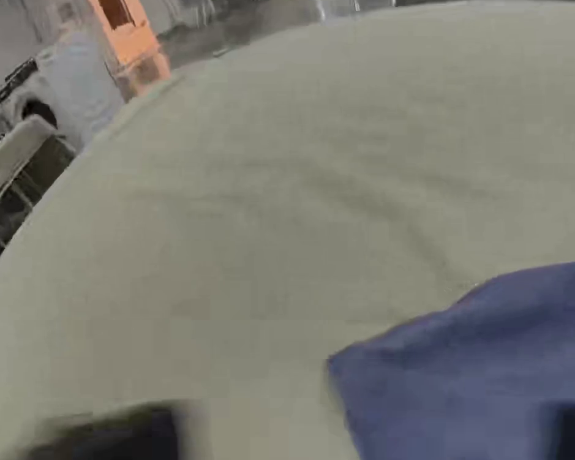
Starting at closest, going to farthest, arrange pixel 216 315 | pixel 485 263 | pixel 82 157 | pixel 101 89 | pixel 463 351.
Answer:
pixel 463 351, pixel 485 263, pixel 216 315, pixel 82 157, pixel 101 89

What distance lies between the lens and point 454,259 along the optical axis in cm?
18.9

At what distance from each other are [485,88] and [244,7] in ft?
21.792

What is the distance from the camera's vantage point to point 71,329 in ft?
0.944

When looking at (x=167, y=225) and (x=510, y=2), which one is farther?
(x=510, y=2)

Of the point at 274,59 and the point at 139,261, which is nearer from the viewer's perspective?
the point at 139,261

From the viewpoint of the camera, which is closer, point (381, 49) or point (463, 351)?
point (463, 351)

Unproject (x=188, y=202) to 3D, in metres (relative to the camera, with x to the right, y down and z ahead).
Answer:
(-0.101, -0.028, 0.348)

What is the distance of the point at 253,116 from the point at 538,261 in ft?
1.256

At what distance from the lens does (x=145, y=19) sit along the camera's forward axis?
5801 mm

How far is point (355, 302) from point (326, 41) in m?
0.590

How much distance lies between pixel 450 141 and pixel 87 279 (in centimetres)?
37.6

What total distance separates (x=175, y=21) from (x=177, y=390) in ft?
23.722

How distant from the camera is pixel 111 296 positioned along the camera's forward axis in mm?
294

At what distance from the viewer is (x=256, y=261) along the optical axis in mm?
251

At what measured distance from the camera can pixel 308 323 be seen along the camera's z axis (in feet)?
0.649

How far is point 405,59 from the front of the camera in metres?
0.437

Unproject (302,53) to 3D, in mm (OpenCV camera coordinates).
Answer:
(15, -329, 602)

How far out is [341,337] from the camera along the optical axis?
0.184 metres

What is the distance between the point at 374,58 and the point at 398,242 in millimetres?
375

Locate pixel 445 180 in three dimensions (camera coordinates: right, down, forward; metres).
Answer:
(0.116, -0.038, 0.239)

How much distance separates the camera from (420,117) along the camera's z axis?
313mm

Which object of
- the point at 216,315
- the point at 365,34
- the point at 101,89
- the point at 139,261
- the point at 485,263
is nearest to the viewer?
the point at 485,263
